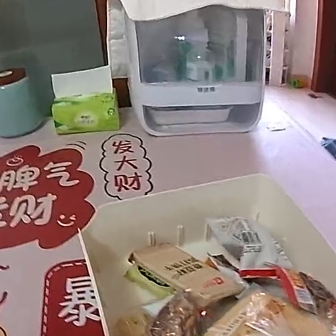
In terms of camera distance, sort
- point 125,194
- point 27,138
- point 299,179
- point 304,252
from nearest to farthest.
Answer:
point 304,252 < point 125,194 < point 299,179 < point 27,138

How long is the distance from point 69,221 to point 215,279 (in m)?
0.242

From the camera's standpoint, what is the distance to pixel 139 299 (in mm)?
372

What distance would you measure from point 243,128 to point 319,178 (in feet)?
0.627

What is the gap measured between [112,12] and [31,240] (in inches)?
18.81

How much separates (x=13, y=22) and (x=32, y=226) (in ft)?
1.645

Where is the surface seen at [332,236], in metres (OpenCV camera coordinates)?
(0.243, 0.083, 0.480)

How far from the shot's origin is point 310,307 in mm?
285

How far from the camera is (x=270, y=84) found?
3256 millimetres

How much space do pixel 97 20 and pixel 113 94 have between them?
189 mm

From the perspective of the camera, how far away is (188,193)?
41.2 cm

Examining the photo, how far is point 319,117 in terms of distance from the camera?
105.40 inches

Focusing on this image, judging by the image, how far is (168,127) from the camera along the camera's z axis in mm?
697

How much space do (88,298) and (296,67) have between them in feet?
11.267

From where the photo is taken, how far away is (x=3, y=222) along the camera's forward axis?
491 millimetres

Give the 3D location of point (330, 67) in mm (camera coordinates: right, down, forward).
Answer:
(1553, -1022, 3080)

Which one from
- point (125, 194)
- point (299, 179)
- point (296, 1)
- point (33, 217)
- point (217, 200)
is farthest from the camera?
point (296, 1)

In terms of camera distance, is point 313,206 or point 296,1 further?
point 296,1

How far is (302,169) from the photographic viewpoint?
623 millimetres

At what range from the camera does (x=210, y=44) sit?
0.628 m

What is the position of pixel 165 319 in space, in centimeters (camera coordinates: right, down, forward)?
(0.0, 12.6, 28.4)

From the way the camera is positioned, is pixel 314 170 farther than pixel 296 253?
Yes

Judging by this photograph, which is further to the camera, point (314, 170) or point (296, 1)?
point (296, 1)
